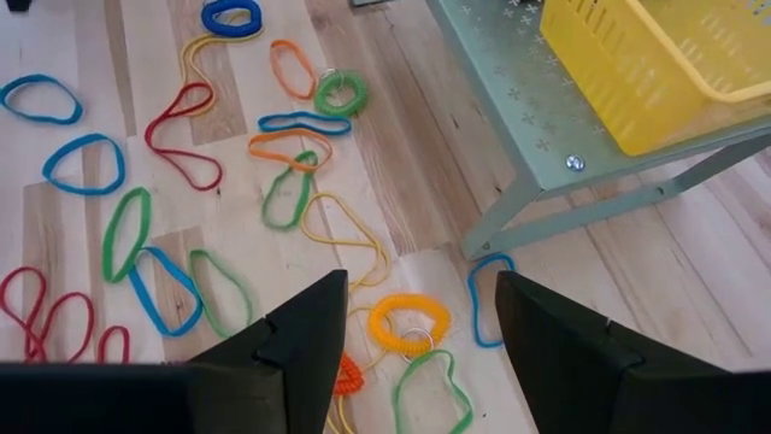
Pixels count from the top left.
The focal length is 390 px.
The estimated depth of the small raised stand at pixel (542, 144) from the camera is 18.9 centimetres.
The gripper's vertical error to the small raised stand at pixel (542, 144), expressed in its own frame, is 2.3 centimetres up.
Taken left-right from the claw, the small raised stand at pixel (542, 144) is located 6.5 centimetres right.
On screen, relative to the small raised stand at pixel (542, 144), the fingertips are lower.
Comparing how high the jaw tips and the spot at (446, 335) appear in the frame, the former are higher.
